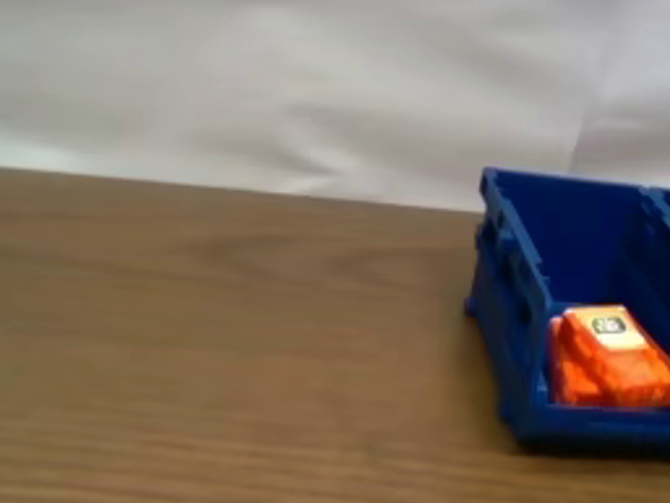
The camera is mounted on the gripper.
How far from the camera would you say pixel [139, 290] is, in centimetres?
That's 48.8 centimetres.

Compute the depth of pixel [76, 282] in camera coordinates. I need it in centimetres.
Approximately 48.7 centimetres.

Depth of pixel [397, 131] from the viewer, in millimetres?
Estimated at 601 millimetres.

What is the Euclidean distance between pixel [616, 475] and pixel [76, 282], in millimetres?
About 309 millimetres.

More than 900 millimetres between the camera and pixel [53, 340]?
No.

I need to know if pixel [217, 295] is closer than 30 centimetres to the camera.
No.

